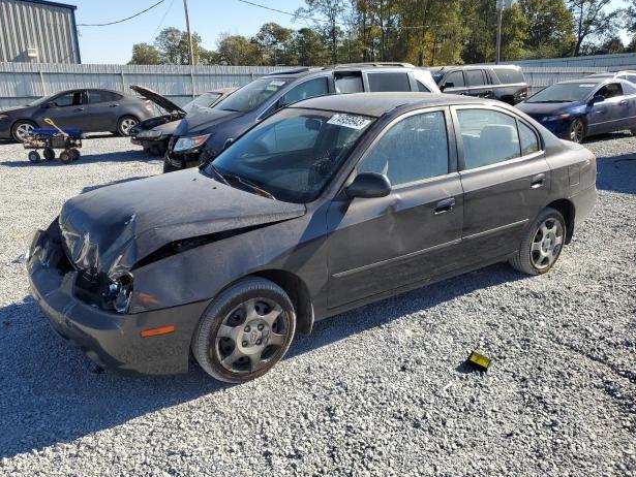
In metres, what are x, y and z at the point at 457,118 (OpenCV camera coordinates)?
(1.08, -0.93, 4.15)

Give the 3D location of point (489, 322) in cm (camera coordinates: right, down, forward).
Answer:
(129, 64, 404)

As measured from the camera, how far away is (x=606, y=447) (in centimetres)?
272

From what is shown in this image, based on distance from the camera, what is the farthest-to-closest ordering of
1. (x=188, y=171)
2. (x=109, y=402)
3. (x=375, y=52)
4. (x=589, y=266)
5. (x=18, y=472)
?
(x=375, y=52)
(x=589, y=266)
(x=188, y=171)
(x=109, y=402)
(x=18, y=472)

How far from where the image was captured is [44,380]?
3249 millimetres

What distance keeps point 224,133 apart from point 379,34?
39.7 meters

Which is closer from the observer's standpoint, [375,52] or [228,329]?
[228,329]

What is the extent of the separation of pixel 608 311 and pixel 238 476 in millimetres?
3201

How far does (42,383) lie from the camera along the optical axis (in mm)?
3216

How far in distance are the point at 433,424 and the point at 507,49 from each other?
65.7 metres

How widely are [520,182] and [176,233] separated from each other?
2870 mm

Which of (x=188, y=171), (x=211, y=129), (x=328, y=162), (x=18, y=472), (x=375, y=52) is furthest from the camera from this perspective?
(x=375, y=52)

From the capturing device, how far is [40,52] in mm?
27422

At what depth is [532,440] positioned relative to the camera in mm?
2763

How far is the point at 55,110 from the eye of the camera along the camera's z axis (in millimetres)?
14497

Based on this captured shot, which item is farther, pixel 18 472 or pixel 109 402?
pixel 109 402

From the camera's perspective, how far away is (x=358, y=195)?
3379 mm

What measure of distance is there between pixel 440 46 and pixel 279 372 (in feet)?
143

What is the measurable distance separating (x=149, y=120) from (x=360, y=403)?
10589mm

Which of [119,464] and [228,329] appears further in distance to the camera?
[228,329]

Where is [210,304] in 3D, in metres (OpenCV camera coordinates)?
(-0.60, 0.36, 2.95)

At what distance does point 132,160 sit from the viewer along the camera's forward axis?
37.9 ft

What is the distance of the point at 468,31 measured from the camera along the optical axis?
151 ft
